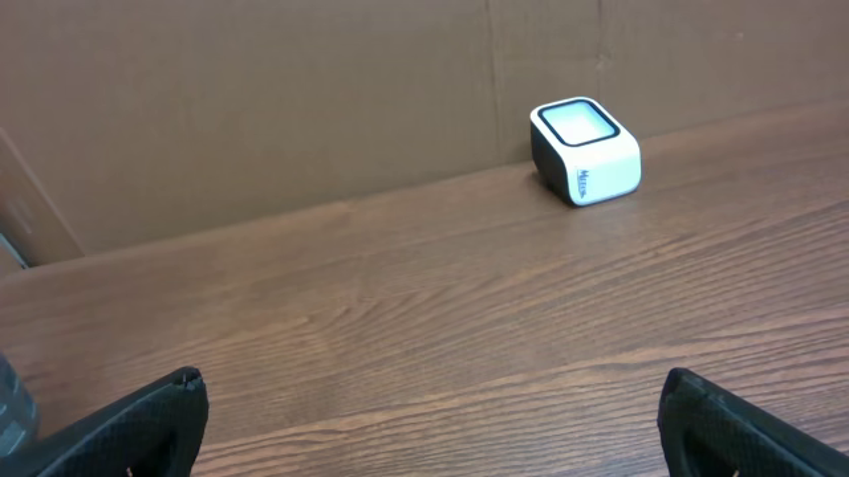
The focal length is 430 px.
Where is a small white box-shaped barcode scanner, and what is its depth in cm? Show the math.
Position in the image: (585, 147)
Endpoints: (535, 162), (633, 138)
Span in the image = sqrt((633 - 535)^2 + (162 - 138)^2) = 101 px
Physical span ≈ 11.4 cm
Distance from the camera = focal length * physical span / span in the image = 430 * 11.4 / 101 = 48.5 cm
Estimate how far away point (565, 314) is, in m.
0.346
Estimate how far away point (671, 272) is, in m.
0.366
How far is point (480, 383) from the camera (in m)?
0.303
